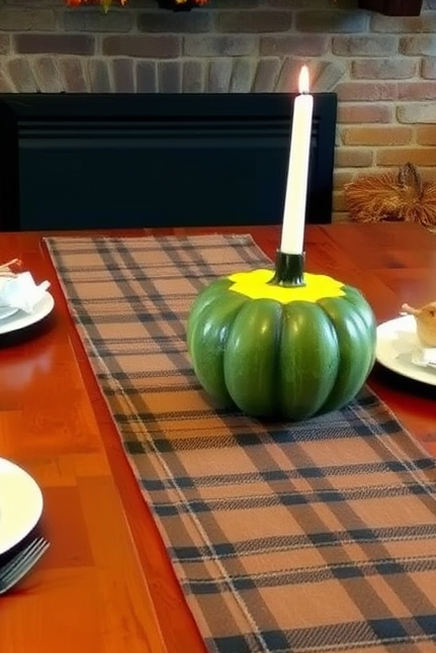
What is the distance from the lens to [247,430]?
1337 millimetres

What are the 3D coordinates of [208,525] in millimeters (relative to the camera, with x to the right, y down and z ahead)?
(-8, 171, 1127)

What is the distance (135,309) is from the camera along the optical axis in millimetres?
1704

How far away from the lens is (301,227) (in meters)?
1.33

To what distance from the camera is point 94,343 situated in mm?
1578

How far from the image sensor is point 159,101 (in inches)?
130

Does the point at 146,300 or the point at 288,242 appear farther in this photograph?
the point at 146,300

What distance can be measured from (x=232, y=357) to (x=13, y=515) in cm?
31

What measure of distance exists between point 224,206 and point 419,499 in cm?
228

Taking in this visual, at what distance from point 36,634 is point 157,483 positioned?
261mm

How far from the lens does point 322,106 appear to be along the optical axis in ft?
11.1

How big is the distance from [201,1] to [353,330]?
1824mm

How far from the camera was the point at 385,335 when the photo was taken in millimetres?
1567

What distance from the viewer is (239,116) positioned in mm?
3360

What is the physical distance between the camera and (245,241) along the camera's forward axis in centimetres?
204

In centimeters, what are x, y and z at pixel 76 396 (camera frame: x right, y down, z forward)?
(-15, 8, 142)

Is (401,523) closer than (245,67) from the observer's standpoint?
Yes

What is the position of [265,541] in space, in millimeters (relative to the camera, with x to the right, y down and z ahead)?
(40, 180, 1100)

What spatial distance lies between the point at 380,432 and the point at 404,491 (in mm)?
152

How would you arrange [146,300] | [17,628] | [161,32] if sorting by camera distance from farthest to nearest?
[161,32] > [146,300] > [17,628]

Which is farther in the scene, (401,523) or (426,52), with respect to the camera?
(426,52)

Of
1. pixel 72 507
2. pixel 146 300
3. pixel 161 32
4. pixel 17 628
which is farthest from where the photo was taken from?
pixel 161 32

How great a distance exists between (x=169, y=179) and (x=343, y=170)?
47 cm
